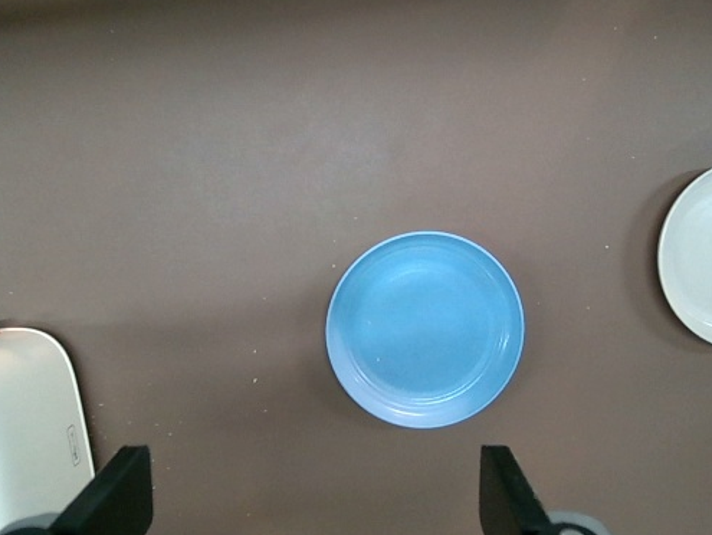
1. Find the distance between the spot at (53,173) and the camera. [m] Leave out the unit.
0.544
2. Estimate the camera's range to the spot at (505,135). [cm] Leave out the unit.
56.7
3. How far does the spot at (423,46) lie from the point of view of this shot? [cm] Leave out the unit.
55.5
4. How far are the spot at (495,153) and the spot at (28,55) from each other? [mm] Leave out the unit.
475
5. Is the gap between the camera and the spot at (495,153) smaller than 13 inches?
No.
